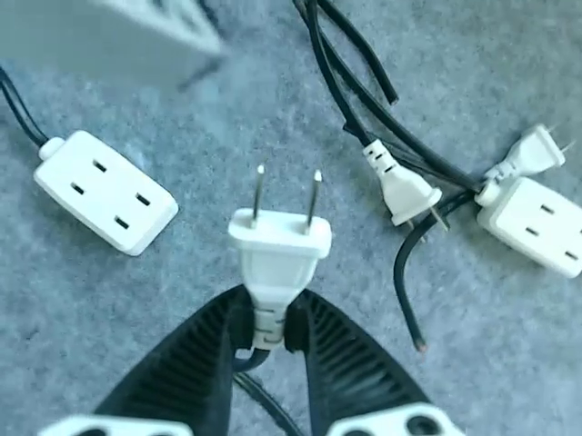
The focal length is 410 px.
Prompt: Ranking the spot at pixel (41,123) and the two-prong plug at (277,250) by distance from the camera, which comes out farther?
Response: the spot at pixel (41,123)

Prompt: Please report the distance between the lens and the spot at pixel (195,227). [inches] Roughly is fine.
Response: 7 in

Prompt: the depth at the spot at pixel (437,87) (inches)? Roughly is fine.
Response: 8 in

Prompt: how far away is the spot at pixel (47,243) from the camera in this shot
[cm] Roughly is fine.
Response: 17 cm

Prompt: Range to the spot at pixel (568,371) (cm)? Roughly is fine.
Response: 20 cm

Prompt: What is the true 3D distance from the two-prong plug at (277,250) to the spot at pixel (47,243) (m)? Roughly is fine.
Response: 0.11 m

